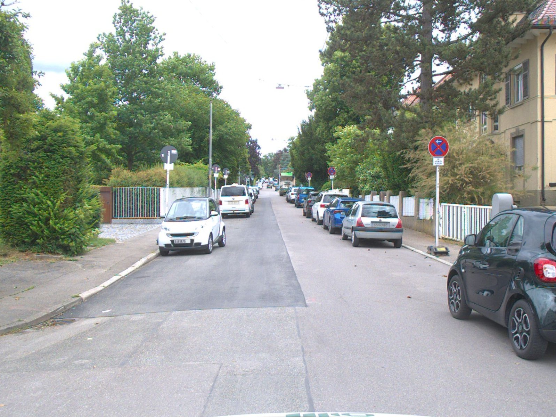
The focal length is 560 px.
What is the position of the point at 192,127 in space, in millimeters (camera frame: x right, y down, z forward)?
(-7956, -7178, 52528)

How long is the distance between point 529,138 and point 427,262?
15.4 m

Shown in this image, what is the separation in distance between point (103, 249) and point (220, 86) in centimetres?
4658

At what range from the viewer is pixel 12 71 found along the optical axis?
836 cm

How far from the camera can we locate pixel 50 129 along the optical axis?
14.3m

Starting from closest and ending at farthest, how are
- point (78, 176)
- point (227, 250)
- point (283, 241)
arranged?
point (78, 176) → point (227, 250) → point (283, 241)

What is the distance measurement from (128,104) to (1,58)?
36.8m

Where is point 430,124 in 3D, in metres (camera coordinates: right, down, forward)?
(7.43, -3.91, 27.15)

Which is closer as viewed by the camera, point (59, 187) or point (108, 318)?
point (108, 318)

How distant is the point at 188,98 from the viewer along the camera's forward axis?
5240cm

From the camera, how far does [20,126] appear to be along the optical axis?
32.5ft

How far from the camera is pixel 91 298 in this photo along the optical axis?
9615mm

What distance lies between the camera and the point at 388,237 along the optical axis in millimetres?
17648

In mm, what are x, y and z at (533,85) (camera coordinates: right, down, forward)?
(11963, -5488, 25790)

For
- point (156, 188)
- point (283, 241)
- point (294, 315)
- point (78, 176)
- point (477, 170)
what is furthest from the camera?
point (156, 188)

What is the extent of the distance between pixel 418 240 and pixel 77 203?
38.6 feet

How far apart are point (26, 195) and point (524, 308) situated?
39.5 ft

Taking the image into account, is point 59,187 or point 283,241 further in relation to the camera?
point 283,241

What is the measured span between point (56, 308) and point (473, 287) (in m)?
6.07

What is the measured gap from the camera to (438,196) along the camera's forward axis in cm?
2073

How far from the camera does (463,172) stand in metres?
20.7

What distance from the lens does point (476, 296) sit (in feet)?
26.3

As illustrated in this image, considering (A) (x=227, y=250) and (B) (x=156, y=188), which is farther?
(B) (x=156, y=188)
